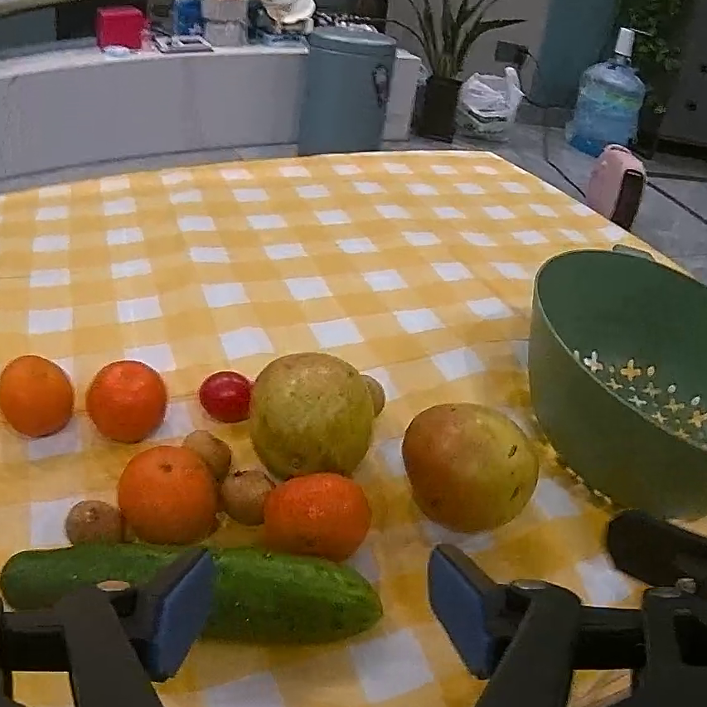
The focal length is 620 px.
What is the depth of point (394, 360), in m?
0.399
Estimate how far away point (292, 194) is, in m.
0.580
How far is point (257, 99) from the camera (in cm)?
168.6
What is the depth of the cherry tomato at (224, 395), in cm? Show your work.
Physical span ≈ 2.9 cm
Edge pixels: (221, 423), (228, 370)
Apparent span = √((228 − 221)² + (423 − 370)²) = 53 px
Depth = focal length × physical span ÷ apparent span = 620 × 2.9 ÷ 53 = 33.9 cm
